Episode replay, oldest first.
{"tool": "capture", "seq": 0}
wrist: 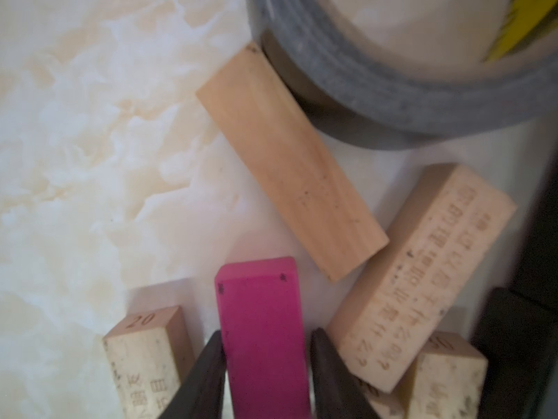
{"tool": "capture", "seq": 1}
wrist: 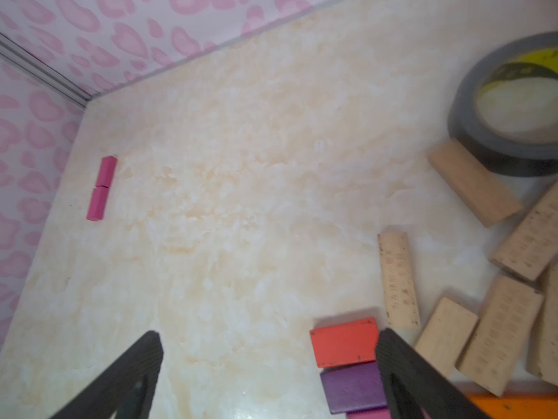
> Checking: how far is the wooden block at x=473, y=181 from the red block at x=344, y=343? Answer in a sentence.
The Euclidean distance from the wooden block at x=473, y=181 to the red block at x=344, y=343 measures 17.4 cm.
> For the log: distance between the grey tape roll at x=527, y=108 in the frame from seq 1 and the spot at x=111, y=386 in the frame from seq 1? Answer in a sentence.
The distance from the grey tape roll at x=527, y=108 in the frame from seq 1 to the spot at x=111, y=386 in the frame from seq 1 is 34.1 cm.
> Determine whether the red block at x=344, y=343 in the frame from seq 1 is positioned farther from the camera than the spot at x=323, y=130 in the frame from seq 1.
nope
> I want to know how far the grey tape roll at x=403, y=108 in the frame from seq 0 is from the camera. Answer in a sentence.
Judging by eye, the grey tape roll at x=403, y=108 in the frame from seq 0 is 6.0 cm from the camera.
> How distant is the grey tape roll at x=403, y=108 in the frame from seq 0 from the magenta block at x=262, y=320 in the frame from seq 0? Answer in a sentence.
From the magenta block at x=262, y=320 in the frame from seq 0 to the grey tape roll at x=403, y=108 in the frame from seq 0 it is 7.2 cm.
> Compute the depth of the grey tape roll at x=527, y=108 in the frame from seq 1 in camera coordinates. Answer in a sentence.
The camera depth at the grey tape roll at x=527, y=108 in the frame from seq 1 is 22.5 cm.
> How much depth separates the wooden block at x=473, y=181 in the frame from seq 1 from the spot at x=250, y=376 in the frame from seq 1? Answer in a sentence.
From the camera, the spot at x=250, y=376 in the frame from seq 1 is more distant than the wooden block at x=473, y=181 in the frame from seq 1 by 3.8 cm.
